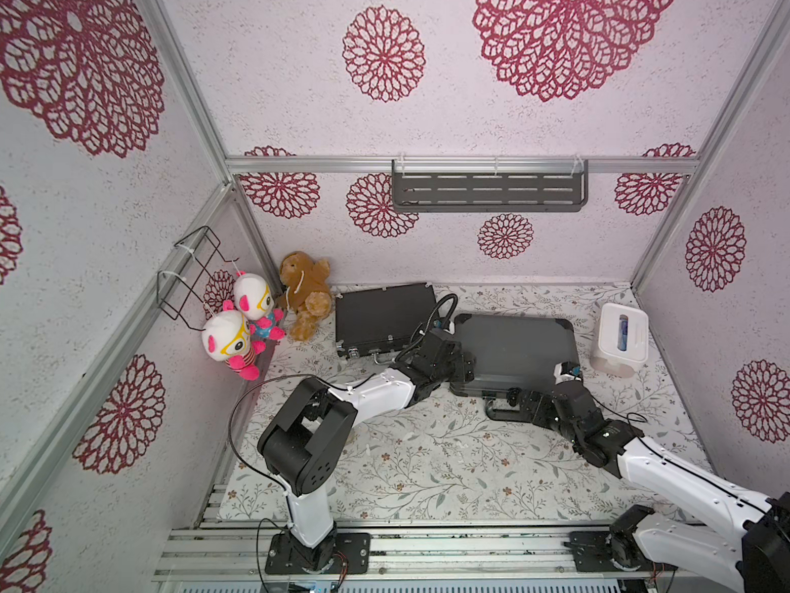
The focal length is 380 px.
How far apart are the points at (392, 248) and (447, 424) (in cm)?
56.1
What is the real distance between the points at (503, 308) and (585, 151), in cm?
48.3
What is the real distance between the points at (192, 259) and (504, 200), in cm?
72.7
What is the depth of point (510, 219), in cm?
110.6
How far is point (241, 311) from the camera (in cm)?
92.9
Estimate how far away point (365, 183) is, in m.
1.005
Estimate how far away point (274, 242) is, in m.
1.152
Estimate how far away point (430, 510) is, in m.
0.813
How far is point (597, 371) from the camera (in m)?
1.029
